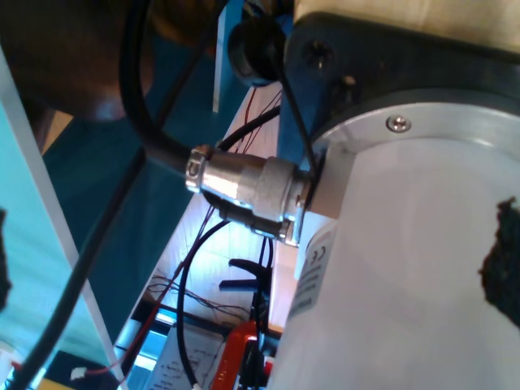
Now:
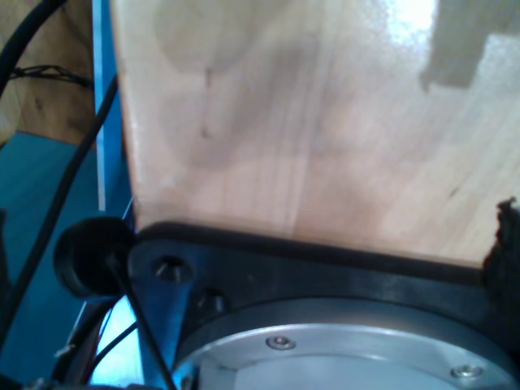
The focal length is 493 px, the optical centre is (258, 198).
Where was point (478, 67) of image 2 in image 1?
out of view
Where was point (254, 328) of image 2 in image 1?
[378, 108]
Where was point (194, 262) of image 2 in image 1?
[337, 48]
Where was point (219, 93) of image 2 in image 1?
out of view
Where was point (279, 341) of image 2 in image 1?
[397, 122]
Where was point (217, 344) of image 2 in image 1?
[346, 123]
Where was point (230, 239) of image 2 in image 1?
[369, 28]
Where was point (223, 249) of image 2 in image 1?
[362, 35]
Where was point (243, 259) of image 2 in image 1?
[378, 46]
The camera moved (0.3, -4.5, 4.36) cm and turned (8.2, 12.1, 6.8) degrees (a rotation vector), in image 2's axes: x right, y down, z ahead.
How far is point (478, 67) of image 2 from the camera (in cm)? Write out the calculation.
In image 1: out of view, so can't triangulate
Depth by eye ≈ 9.3 cm
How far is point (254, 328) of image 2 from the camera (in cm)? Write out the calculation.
In image 1: (378, 108)
Lens distortion: small
With the camera's turn undone = (378, 108) rotated by (-8.2, -12.1, -6.8) degrees = (264, 174)
Shift in y = 174 - 328 = -154 px
Pixels from centre = 174 - 198 = -24 px
Depth = (focal length * move down - pixels from centre * move ahead) / shift = (493 * (-4.5) - (-24) * 4.36) / (-154) = (-2218.5 - (-104.64)) / (-154) = -2113.86 / (-154) = 13.7 cm
